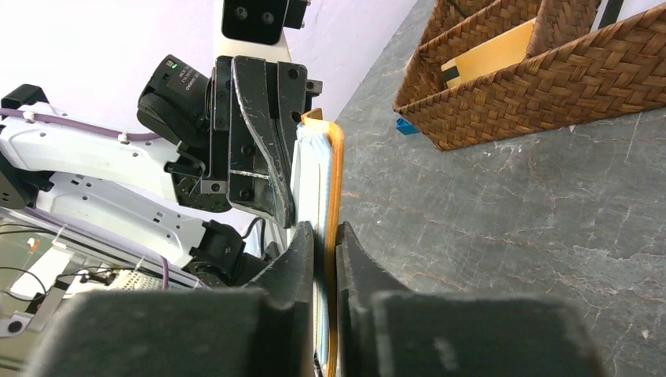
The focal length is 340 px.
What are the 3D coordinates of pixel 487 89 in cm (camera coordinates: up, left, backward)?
(8.1, -12.7, -27.5)

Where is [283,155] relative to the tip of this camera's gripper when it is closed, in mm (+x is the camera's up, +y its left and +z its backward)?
(37, 26, -47)

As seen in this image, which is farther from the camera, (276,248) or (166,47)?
(166,47)

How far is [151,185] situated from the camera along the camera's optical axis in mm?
359

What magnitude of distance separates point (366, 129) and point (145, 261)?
0.613 meters

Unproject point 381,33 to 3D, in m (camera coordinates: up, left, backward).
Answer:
(0.364, -0.116, -0.788)

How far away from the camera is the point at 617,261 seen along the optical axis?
201mm

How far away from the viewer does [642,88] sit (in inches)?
8.49

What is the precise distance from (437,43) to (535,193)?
7.75 inches

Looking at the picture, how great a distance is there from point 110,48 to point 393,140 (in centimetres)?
58.5

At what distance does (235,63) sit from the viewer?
218 millimetres

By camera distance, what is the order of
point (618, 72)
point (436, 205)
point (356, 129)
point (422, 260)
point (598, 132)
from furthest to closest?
point (356, 129) → point (436, 205) → point (422, 260) → point (598, 132) → point (618, 72)

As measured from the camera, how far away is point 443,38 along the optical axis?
360 mm

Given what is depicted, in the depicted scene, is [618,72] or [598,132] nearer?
[618,72]

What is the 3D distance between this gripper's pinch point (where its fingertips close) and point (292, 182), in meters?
0.036

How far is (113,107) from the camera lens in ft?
2.272

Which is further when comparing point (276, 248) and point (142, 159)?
point (276, 248)

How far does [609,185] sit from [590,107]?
6.0cm

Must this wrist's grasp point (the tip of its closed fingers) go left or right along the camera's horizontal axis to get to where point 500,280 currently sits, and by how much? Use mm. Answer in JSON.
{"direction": "right", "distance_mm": 129}

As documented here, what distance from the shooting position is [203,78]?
29.7 centimetres

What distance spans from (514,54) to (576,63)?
0.376 ft

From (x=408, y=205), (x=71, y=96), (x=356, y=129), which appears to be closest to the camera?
(x=408, y=205)

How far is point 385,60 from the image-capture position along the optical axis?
0.682 m

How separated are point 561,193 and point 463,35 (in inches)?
7.54

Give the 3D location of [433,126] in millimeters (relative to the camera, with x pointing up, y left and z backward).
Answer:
(66, -106, -352)

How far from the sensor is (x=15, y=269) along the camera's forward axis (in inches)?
28.25

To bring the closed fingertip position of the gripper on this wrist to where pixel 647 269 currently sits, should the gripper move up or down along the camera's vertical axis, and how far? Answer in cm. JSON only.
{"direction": "down", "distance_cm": 2.8}
